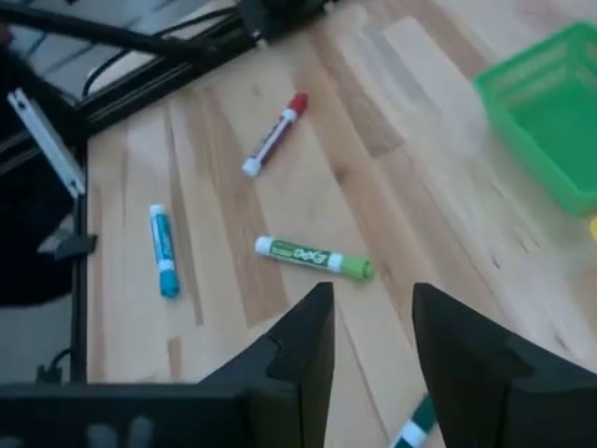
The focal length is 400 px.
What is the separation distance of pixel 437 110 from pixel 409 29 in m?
0.143

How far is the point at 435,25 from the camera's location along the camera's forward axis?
1.567ft

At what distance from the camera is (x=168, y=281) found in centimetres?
43.2

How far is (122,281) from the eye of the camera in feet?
1.571

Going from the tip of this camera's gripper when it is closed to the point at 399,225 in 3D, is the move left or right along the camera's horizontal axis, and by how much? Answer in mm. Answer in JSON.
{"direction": "right", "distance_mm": 75}

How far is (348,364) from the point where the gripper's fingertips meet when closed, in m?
0.247

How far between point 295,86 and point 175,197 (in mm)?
206

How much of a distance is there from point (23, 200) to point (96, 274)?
312mm

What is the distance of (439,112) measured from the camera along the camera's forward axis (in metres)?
0.416

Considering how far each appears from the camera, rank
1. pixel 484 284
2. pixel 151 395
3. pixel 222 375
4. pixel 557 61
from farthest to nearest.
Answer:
pixel 557 61 → pixel 484 284 → pixel 222 375 → pixel 151 395

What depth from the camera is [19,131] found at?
672 millimetres

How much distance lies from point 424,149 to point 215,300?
261 millimetres

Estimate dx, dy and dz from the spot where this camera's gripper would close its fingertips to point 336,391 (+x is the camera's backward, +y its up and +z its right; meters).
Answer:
(-0.220, -0.118, 0.011)

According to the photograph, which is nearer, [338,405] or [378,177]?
[338,405]

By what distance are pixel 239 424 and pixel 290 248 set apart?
352 millimetres

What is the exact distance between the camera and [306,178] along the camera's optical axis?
0.445 meters

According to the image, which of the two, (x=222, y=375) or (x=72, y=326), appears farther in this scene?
(x=72, y=326)

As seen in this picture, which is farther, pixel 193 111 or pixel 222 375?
pixel 193 111

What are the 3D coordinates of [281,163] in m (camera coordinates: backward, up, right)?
(-0.469, 0.069, -0.018)

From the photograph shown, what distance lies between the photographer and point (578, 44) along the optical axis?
340mm

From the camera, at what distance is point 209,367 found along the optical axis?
15.10 inches

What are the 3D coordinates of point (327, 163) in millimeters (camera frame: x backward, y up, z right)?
(-442, 66, 33)

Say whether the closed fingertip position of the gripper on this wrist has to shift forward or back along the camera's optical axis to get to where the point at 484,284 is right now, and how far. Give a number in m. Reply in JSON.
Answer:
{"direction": "forward", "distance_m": 0.211}

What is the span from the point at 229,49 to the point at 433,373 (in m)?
0.596

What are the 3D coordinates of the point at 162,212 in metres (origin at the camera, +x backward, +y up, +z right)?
(-0.489, 0.014, -0.158)

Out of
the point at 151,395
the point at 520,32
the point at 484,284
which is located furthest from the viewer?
the point at 520,32

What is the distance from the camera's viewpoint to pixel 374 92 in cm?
46.5
